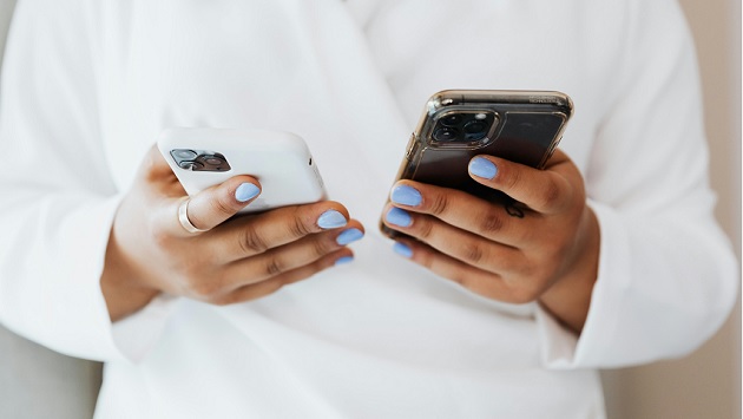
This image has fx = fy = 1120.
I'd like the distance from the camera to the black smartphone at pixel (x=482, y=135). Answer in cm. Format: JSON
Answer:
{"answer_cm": 61.3}
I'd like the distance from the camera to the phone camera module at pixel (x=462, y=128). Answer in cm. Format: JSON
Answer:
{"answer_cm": 60.4}
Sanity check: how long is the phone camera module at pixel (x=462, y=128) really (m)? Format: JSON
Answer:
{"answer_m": 0.036}
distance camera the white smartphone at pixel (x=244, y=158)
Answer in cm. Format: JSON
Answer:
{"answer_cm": 60.4}
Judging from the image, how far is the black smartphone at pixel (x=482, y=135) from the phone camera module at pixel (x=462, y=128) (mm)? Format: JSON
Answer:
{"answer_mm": 15}
